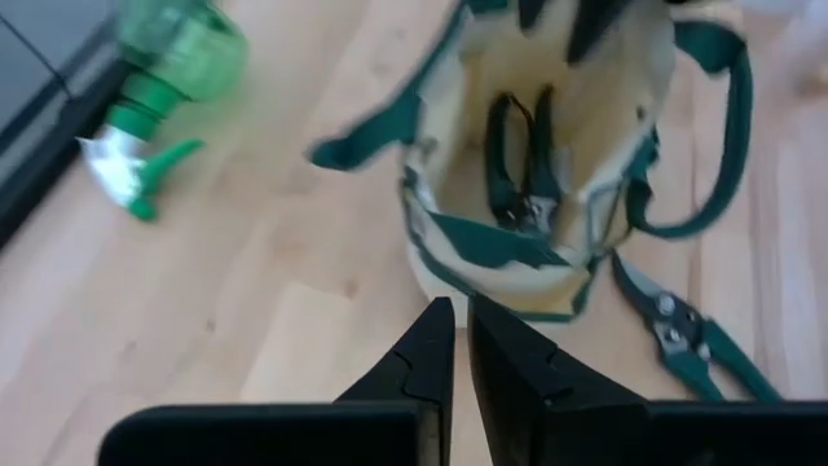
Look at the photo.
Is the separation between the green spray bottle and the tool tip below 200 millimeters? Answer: no
